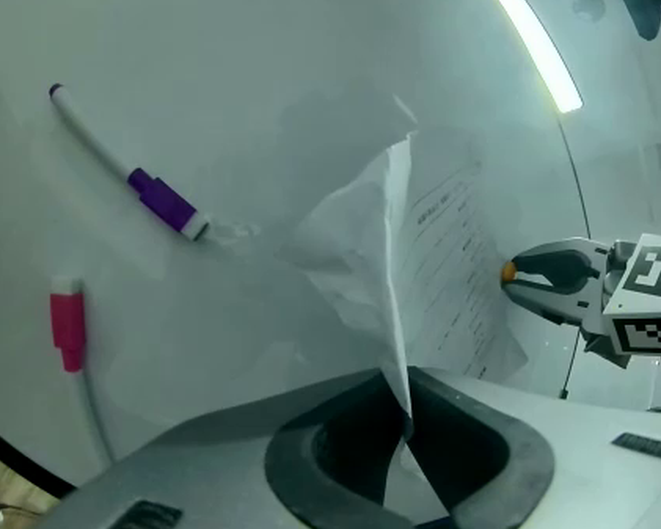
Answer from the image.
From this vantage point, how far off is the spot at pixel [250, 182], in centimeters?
~12.7 centimeters.
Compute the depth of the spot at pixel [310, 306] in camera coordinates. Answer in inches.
~5.6 inches.
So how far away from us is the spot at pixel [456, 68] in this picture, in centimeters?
~19.1 centimeters.
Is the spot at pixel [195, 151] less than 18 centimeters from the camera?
Yes.
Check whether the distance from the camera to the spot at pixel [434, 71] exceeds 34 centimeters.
No.
